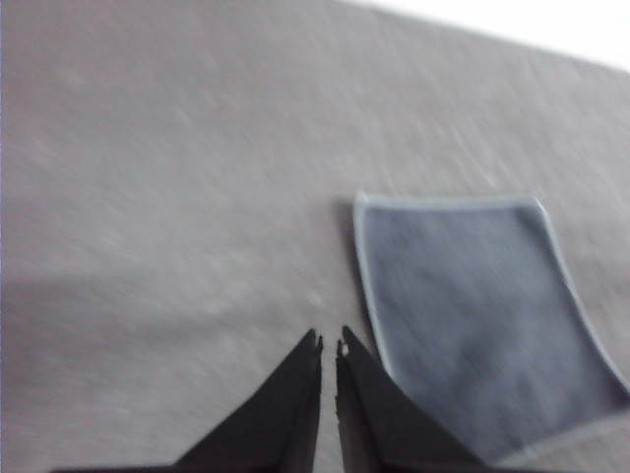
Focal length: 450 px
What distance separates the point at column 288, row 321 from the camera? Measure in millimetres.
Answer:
Approx. 322 millimetres
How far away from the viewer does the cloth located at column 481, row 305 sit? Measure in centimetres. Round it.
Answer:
Approx. 41 centimetres
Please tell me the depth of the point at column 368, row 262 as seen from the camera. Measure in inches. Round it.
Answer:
Approx. 15 inches
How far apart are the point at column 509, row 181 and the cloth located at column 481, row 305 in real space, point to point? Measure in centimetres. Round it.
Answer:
Approx. 19 centimetres
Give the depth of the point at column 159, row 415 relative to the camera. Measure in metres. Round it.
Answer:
Approx. 0.26 metres
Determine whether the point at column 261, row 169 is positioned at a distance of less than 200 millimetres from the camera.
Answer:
Nope
